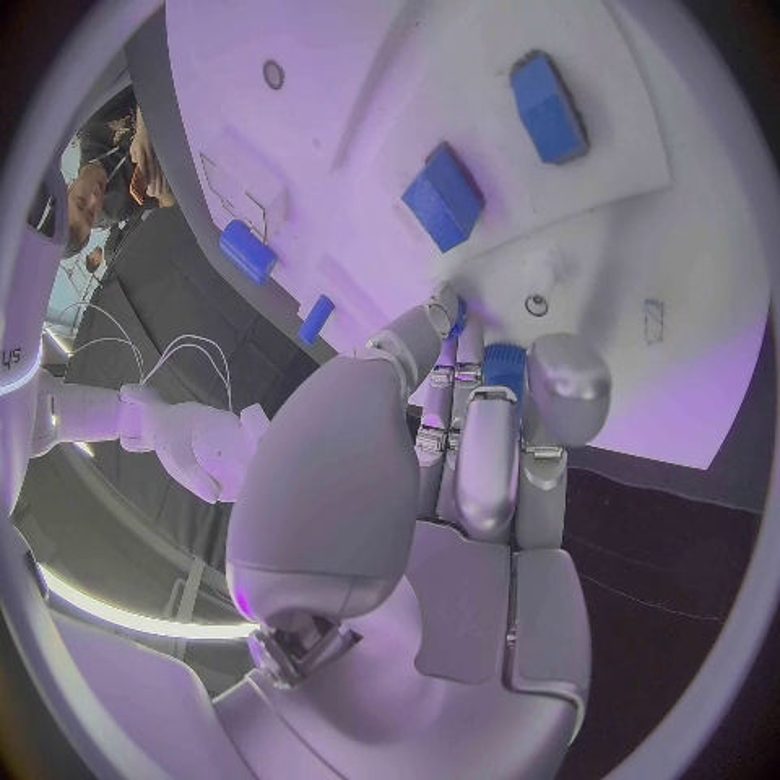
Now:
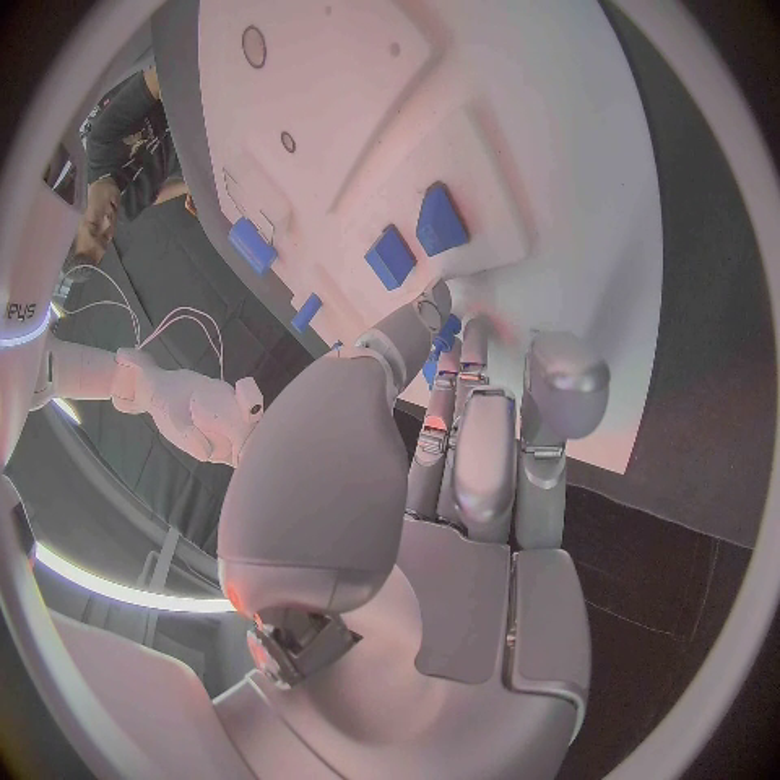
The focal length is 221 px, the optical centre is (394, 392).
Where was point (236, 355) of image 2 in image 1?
[248, 381]
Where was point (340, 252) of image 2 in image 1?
[354, 227]
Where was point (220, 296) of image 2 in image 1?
[228, 321]
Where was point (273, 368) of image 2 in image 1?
[286, 388]
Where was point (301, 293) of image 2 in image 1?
[308, 299]
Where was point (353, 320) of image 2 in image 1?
[374, 321]
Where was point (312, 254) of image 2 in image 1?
[317, 242]
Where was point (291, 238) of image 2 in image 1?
[290, 228]
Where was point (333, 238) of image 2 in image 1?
[344, 207]
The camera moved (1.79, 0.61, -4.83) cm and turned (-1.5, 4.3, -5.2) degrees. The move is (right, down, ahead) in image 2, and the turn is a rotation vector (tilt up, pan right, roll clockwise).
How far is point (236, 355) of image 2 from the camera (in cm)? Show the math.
Match in image 1: (248, 381)
Lens distortion: too large to triangulate
Estimated depth ~ 90.6 cm
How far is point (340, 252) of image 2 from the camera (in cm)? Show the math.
Match in image 1: (354, 227)
Lens distortion: too large to triangulate
Estimated depth ~ 15.8 cm
